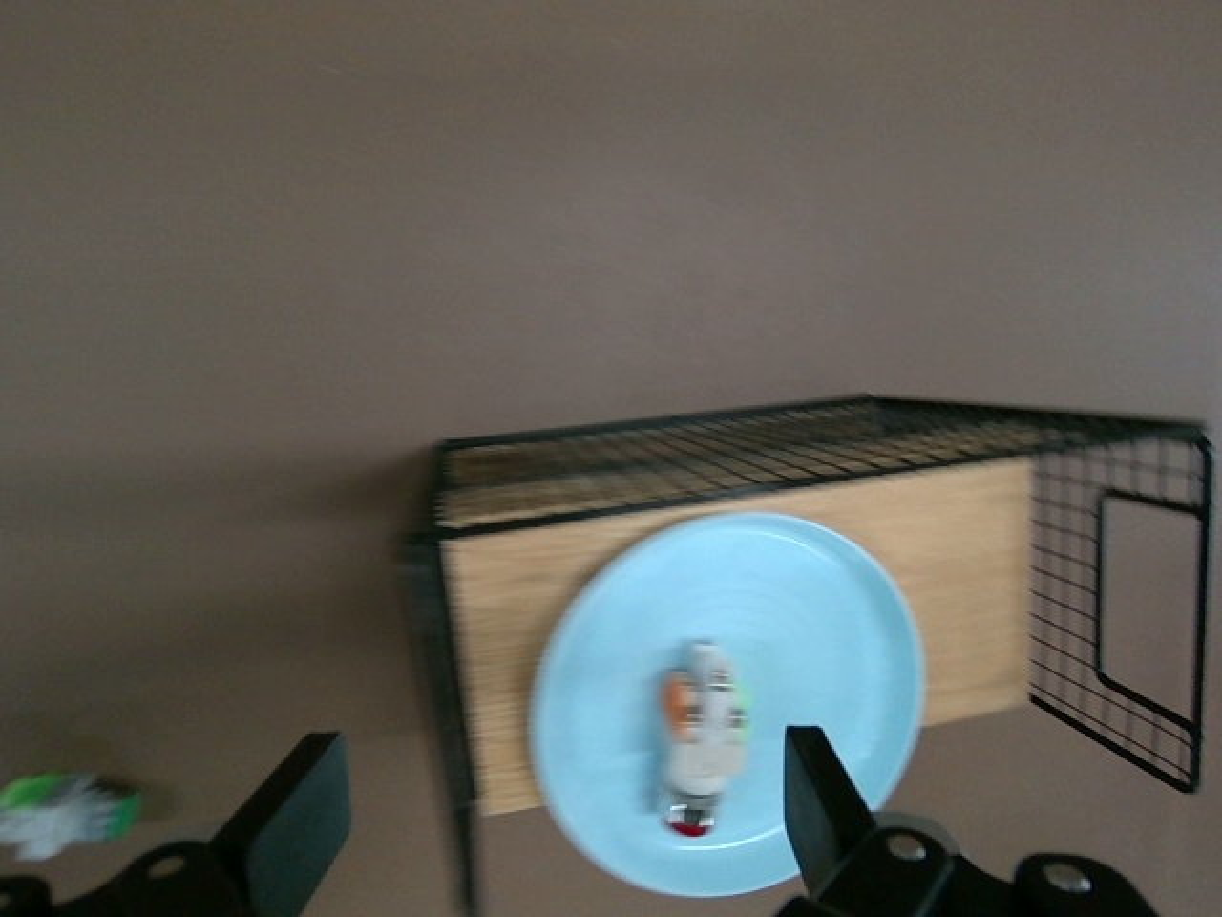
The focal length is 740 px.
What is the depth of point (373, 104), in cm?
42.5
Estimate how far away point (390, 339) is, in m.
0.448
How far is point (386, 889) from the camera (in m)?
0.506
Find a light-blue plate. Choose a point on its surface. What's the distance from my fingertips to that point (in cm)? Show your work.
Where the fingertips would meet: at (570, 746), depth ≈ 16.4 cm
Light-blue plate: at (812, 621), depth ≈ 35.4 cm
Ahead = object depth - fingertip depth = 35.4 - 16.4 = 19.0 cm
Right of the fingertips ≈ 10.4 cm
Down from the fingertips ≈ 1.2 cm
Total distance = √(ahead² + right² + down²) = √(19.0² + 10.4² + 1.2²) = 21.7 cm
